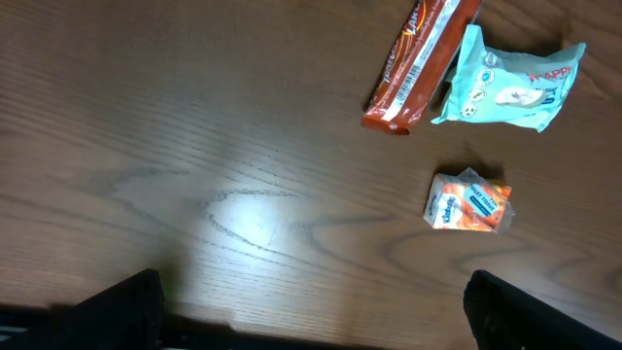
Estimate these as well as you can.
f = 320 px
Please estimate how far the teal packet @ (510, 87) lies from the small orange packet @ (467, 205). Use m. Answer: Roughly 0.118m.
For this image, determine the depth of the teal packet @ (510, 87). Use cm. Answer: Roughly 25.7cm.
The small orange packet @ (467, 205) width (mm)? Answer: Roughly 79mm.
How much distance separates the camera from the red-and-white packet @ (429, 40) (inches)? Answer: Roughly 10.1in.
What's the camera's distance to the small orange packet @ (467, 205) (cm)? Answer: Roughly 31.4cm.
